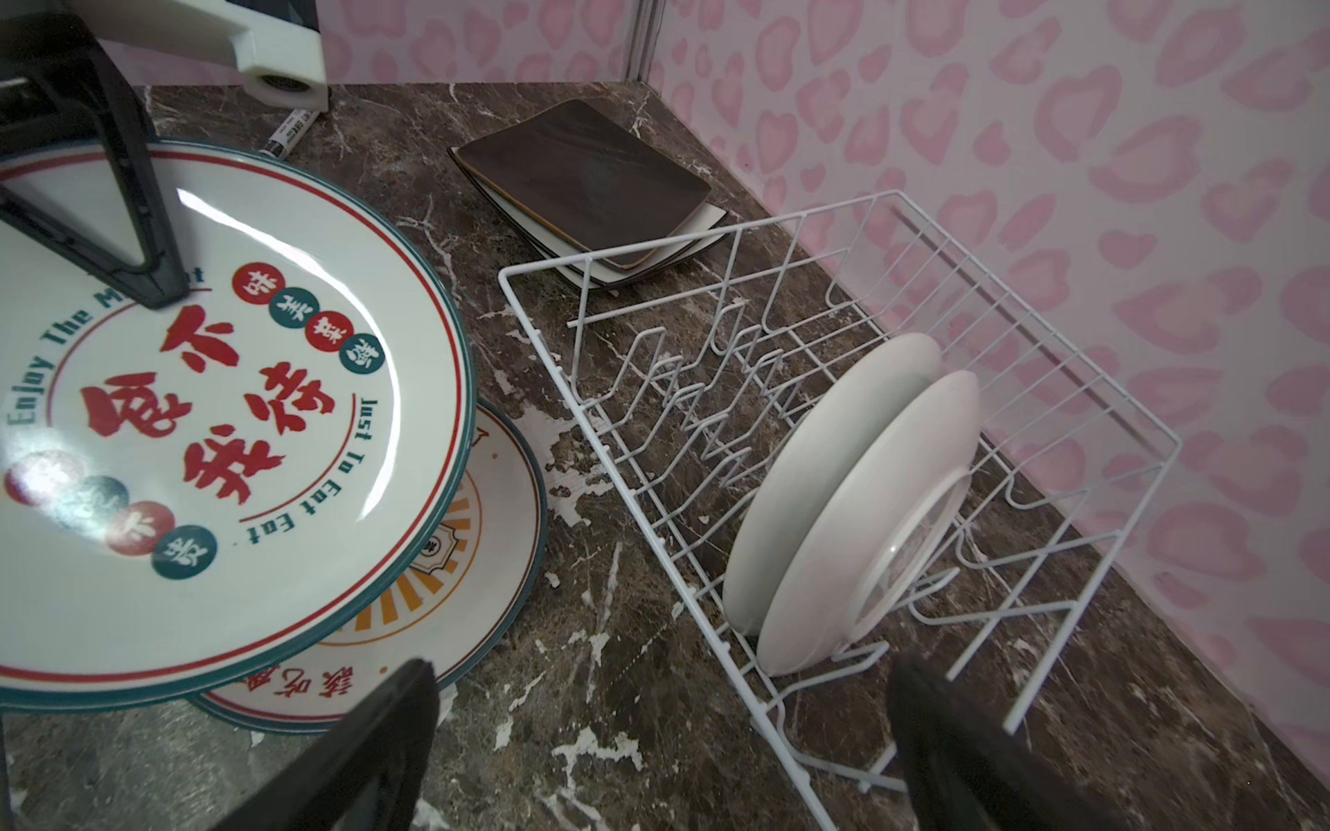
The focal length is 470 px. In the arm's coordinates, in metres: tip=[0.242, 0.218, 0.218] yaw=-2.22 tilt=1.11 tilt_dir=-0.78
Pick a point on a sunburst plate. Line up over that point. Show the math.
Sunburst plate: pixel (468, 575)
Spot straight below the gripper: (556, 743)
Error right in the picture ≈ -0.063 m
Error up in the picture ≈ 0.079 m
Picture right, in the arm's axes = (cos(yaw), sin(yaw)) = (cos(-2.22), sin(-2.22)) = (-0.605, -0.797)
Picture up, in the arm's axes = (-sin(yaw), cos(yaw)) = (0.797, -0.605)
Move = error right * picture right + error up * picture up = -0.063 * (-0.605, -0.797) + 0.079 * (0.797, -0.605) = (0.101, 0.002) m
New position = tip + move = (0.242, 0.218) + (0.101, 0.002) = (0.343, 0.220) m
Length of the move = sqrt(0.101^2 + 0.002^2) = 0.101 m
Lined up before moving (within 0.02 m)? 0.101 >= 0.02, so no
